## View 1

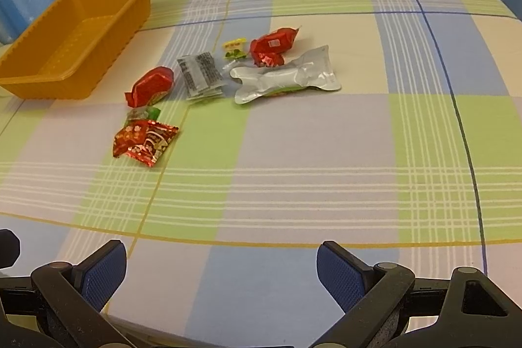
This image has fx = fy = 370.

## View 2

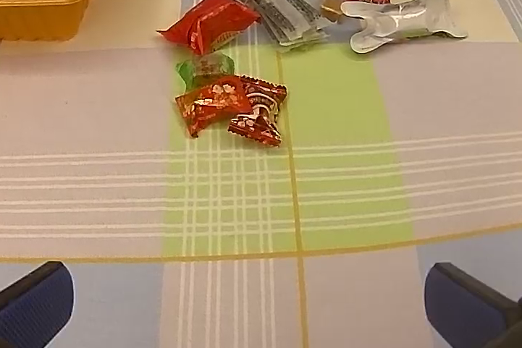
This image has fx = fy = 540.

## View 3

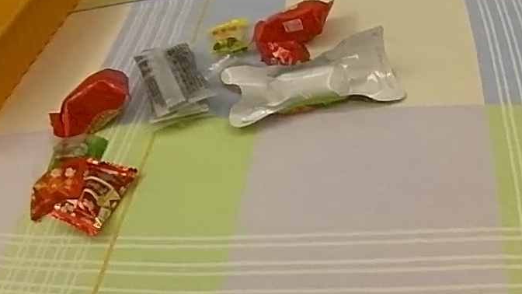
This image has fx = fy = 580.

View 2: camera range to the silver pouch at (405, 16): 41 centimeters.
